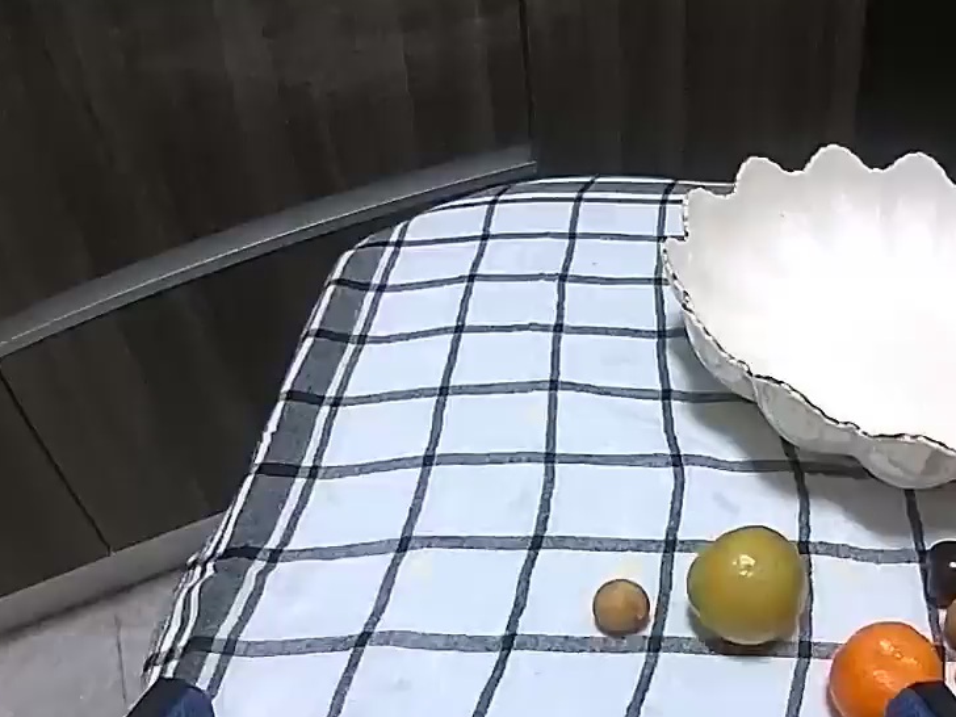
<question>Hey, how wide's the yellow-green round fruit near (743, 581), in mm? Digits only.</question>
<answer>47</answer>
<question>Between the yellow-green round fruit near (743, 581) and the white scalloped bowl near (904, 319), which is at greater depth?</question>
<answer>white scalloped bowl</answer>
